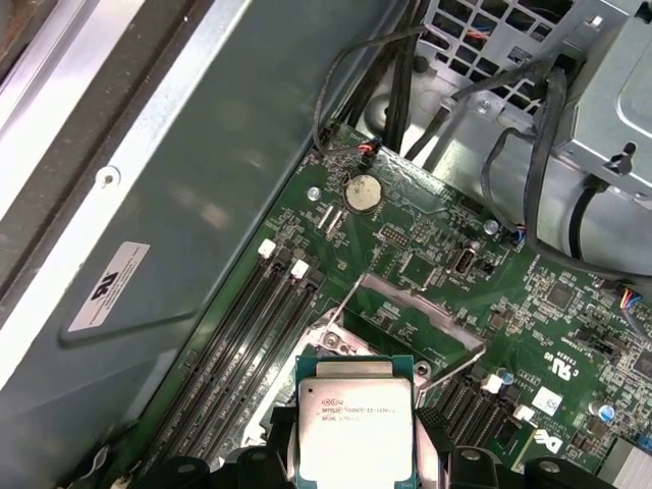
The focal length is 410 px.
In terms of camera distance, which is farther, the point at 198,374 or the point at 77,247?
the point at 198,374

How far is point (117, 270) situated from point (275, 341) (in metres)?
0.12

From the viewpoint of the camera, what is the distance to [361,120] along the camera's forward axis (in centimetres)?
24.8

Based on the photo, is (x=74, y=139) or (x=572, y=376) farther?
(x=572, y=376)

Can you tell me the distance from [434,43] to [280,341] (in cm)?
18.7

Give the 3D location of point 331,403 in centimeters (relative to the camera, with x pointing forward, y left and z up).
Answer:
(15.0, -0.3, -5.7)

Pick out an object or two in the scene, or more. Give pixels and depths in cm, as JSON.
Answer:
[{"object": "case wall", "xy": [205, 204], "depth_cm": 14.6}, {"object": "cpu cover", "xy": [448, 328], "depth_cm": 22.1}]

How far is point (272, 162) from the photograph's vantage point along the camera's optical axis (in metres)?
0.19

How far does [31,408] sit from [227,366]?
0.11 meters

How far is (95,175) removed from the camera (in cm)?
8.0

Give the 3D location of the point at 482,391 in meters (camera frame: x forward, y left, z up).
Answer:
(0.213, -0.084, -0.075)

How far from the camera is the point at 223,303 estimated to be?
226mm

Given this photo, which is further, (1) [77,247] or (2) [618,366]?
(2) [618,366]

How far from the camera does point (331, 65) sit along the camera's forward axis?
18.8cm

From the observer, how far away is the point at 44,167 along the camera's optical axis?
79 millimetres

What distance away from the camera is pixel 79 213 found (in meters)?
0.08

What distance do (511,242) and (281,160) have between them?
12.9 centimetres

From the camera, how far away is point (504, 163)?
24.1cm
